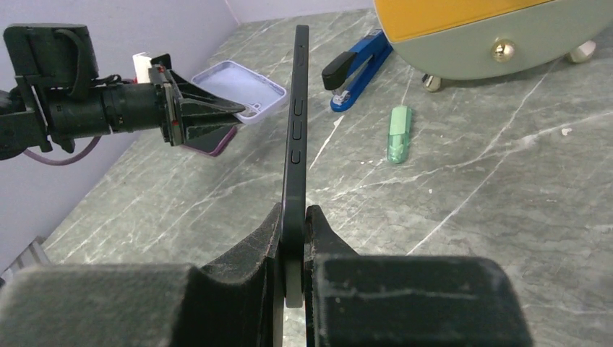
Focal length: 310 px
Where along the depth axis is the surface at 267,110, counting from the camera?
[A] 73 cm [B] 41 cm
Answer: [B] 41 cm
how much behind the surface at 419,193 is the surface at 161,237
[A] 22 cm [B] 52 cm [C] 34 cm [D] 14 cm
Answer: [D] 14 cm
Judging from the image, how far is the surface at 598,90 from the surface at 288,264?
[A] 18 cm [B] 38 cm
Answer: [B] 38 cm
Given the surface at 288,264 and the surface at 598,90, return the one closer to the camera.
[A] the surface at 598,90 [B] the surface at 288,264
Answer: [B] the surface at 288,264
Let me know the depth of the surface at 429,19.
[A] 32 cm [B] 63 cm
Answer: [A] 32 cm
